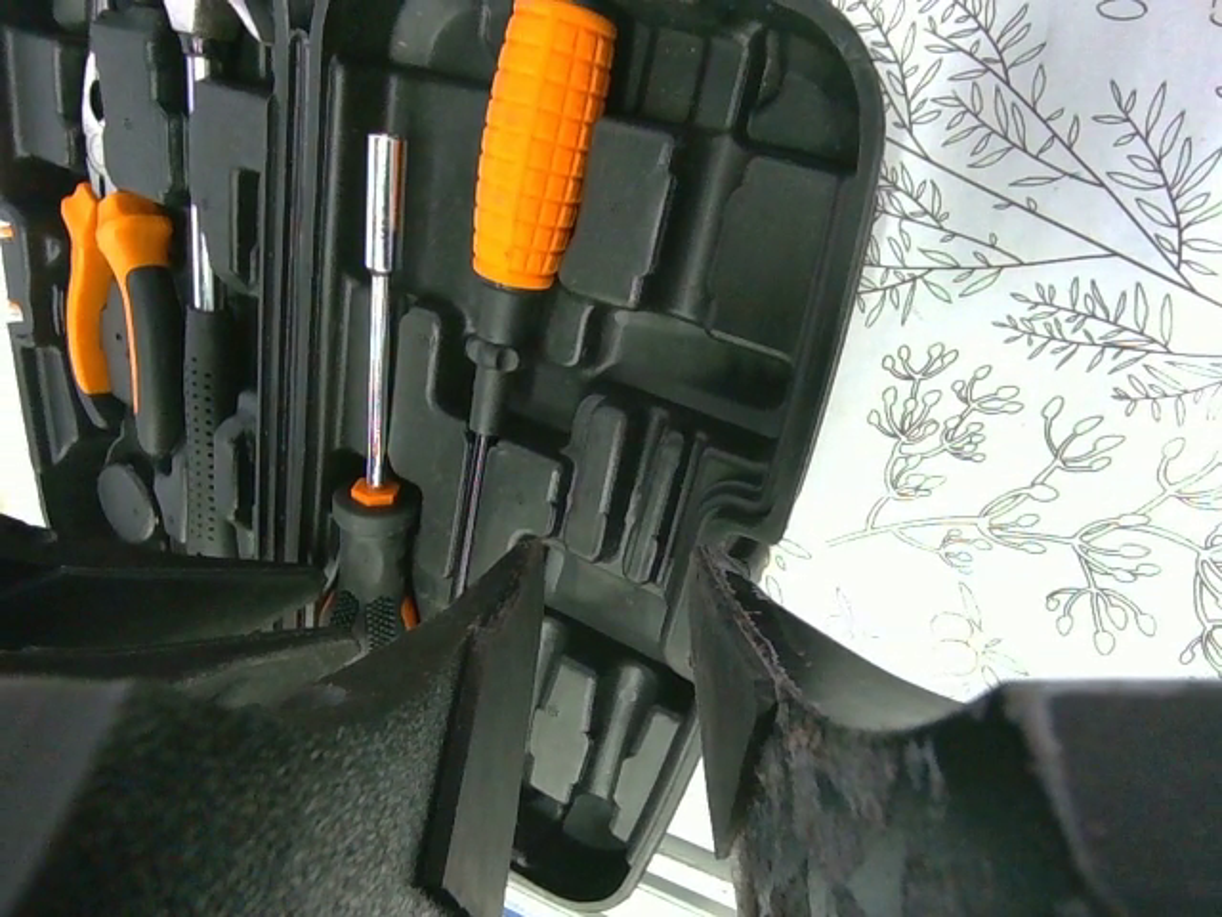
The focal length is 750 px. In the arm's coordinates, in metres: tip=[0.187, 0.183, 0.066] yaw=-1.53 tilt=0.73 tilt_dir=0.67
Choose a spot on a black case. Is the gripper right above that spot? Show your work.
Black case: pixel (673, 390)
Going straight down, the gripper lands at: (686, 504)
Offset right in the picture: about -0.009 m
Offset up in the picture: about 0.024 m
Picture right, in the arm's axes = (cos(yaw), sin(yaw)) = (cos(-1.53), sin(-1.53)) = (0.041, -0.999)
Picture up, in the arm's axes = (-sin(yaw), cos(yaw)) = (0.999, 0.041)
Move = offset right * picture right + offset up * picture up = -0.009 * (0.041, -0.999) + 0.024 * (0.999, 0.041) = (0.024, 0.010) m
New position = tip + move = (0.187, 0.183) + (0.024, 0.010) = (0.211, 0.193) m
Distance to move = sqrt(0.024^2 + 0.010^2) = 0.026 m
Lined up (within 0.02 m)? 0.026 >= 0.02, so no
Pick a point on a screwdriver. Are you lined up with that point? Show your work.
Screwdriver: pixel (554, 67)
Going straight down, the gripper lands at: (686, 504)
Offset right in the picture: about -0.030 m
Offset up in the picture: about 0.096 m
Picture right, in the arm's axes = (cos(yaw), sin(yaw)) = (cos(-1.53), sin(-1.53)) = (0.041, -0.999)
Picture up, in the arm's axes = (-sin(yaw), cos(yaw)) = (0.999, 0.041)
Move = offset right * picture right + offset up * picture up = -0.030 * (0.041, -0.999) + 0.096 * (0.999, 0.041) = (0.095, 0.034) m
New position = tip + move = (0.187, 0.183) + (0.095, 0.034) = (0.282, 0.217) m
Distance to move = sqrt(0.095^2 + 0.034^2) = 0.101 m
Lined up (within 0.02 m)? 0.101 >= 0.02, so no
